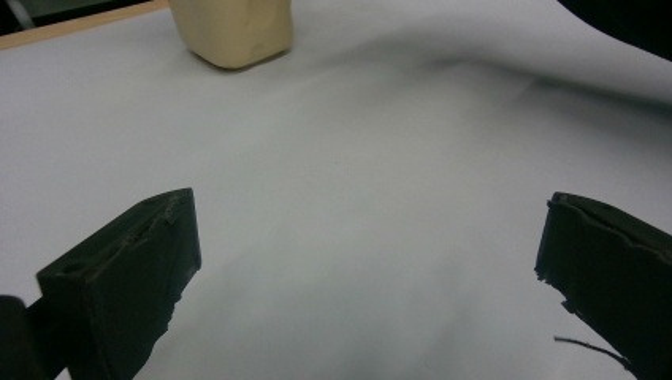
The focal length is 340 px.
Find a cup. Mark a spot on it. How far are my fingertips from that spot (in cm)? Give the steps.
Where the fingertips would meet: pixel (367, 210), depth ≈ 11.2 cm
Cup: pixel (233, 30), depth ≈ 26.2 cm
Ahead = object depth - fingertip depth = 26.2 - 11.2 = 15.0 cm
Right of the fingertips ≈ -8.8 cm
Down from the fingertips ≈ -12.9 cm
Total distance = √(ahead² + right² + down²) = √(15.0² + (-8.8)² + (-12.9)²) = 21.7 cm
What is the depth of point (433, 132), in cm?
24.1
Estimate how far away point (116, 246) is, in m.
0.06
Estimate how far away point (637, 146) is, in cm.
23.7
